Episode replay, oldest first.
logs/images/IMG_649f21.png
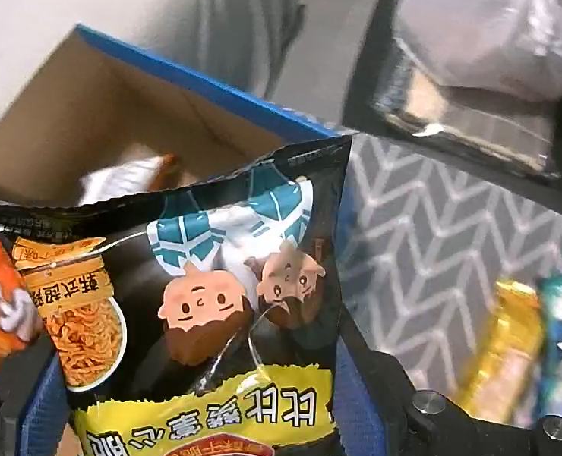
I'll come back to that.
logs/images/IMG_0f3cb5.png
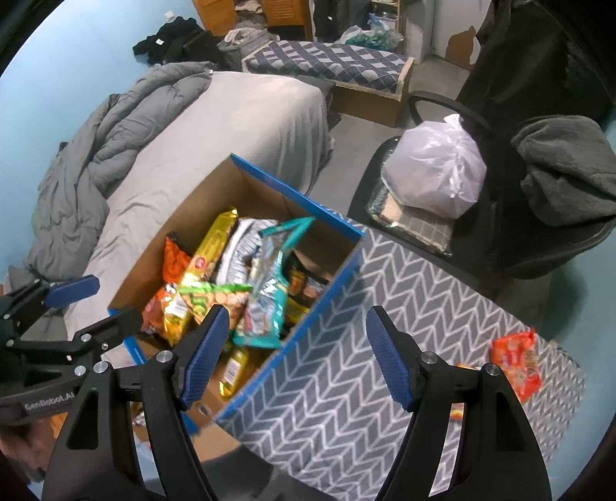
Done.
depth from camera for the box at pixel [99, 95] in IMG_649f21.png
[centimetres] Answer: 35.2 centimeters
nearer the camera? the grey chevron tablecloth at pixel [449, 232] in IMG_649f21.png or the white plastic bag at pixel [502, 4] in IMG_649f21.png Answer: the grey chevron tablecloth
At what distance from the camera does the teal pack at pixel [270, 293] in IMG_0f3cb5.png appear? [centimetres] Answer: 22.9 centimeters
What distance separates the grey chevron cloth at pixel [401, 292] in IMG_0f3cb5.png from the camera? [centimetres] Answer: 31.4 centimeters
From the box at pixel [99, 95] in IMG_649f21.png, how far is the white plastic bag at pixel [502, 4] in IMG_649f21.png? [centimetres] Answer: 42.8 centimeters
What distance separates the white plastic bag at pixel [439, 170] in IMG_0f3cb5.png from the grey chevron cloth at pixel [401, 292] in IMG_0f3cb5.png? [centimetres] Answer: 32.2 centimeters
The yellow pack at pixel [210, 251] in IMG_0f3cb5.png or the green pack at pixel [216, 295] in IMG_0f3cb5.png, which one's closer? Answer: the green pack
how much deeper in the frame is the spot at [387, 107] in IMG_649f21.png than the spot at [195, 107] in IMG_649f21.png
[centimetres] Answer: 23.8 centimeters
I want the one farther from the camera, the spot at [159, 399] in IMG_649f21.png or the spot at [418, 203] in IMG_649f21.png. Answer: the spot at [418, 203] in IMG_649f21.png
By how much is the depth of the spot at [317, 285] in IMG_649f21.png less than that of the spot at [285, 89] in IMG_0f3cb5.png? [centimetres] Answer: 81.2 centimeters
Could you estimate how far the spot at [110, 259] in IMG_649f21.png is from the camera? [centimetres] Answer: 9.3 centimeters
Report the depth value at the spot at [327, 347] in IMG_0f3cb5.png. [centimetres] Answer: 30.7 centimeters
